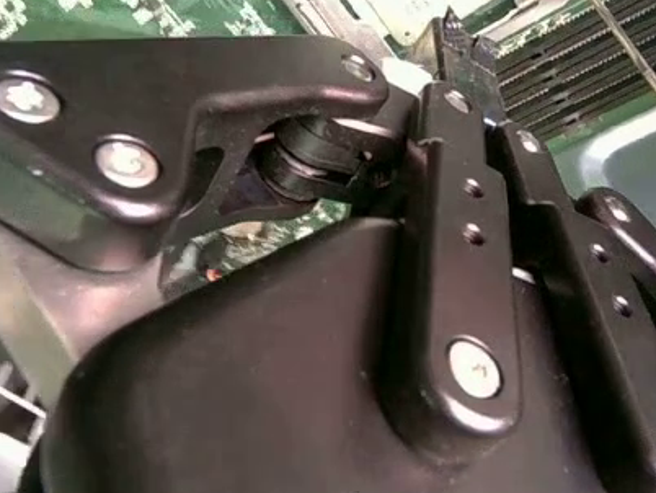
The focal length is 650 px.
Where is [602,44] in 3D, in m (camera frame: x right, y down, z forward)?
(0.091, -0.067, 0.202)

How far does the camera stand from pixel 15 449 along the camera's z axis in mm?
255

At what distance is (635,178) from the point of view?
0.690 ft

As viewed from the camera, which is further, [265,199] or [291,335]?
[265,199]

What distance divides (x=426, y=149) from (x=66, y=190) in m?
0.06

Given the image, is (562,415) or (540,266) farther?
(540,266)

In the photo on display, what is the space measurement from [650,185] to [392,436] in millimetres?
173

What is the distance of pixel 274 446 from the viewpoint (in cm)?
6.3

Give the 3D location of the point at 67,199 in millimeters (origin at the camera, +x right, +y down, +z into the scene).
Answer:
(-28, -5, 73)

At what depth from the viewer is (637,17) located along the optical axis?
19.4 centimetres

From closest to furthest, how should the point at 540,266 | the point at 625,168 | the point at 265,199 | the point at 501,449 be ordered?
the point at 501,449, the point at 540,266, the point at 265,199, the point at 625,168

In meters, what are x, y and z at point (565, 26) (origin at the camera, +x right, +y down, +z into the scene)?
(0.077, -0.071, 0.199)

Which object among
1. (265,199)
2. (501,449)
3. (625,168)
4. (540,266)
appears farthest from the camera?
(625,168)

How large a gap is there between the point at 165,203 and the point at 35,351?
0.070ft

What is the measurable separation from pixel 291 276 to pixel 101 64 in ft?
0.13

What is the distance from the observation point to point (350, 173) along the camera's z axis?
0.13 m

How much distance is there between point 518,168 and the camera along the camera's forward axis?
0.12 meters

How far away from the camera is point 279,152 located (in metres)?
0.12

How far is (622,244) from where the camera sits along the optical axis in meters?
0.11

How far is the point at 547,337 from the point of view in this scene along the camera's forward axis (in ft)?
0.30

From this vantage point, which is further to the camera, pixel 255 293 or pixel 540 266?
pixel 540 266

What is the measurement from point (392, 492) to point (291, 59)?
2.96 inches
